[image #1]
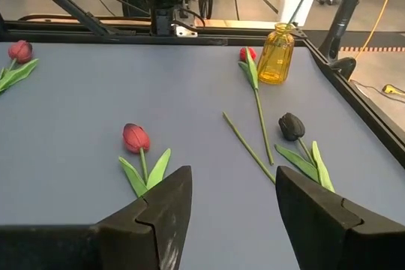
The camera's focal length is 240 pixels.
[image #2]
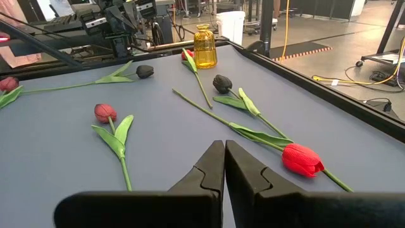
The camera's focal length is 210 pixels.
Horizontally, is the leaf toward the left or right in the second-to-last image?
right
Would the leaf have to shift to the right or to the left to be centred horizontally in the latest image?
right
